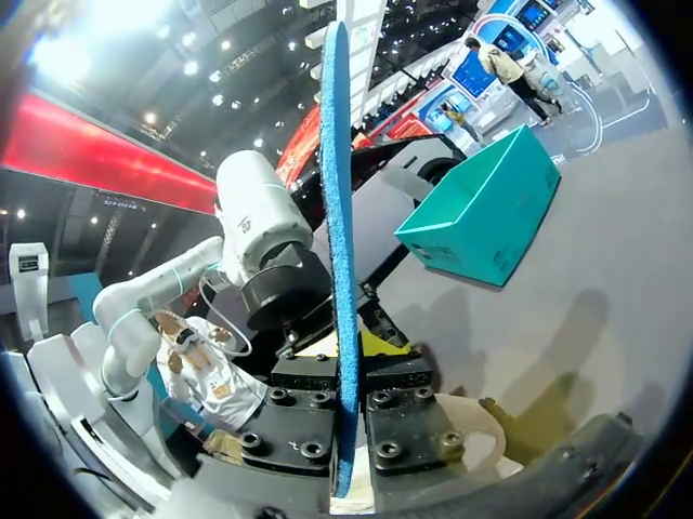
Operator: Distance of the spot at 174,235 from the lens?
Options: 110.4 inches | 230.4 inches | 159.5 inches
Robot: 230.4 inches
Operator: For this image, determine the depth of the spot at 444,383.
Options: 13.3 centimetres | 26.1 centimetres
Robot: 26.1 centimetres
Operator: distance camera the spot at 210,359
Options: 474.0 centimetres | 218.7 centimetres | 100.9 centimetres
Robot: 100.9 centimetres
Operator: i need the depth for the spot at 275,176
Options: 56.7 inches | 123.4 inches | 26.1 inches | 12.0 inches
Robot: 12.0 inches
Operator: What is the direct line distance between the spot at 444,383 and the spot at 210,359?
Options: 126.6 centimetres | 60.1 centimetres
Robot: 126.6 centimetres
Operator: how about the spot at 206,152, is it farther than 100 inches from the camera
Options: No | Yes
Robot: Yes
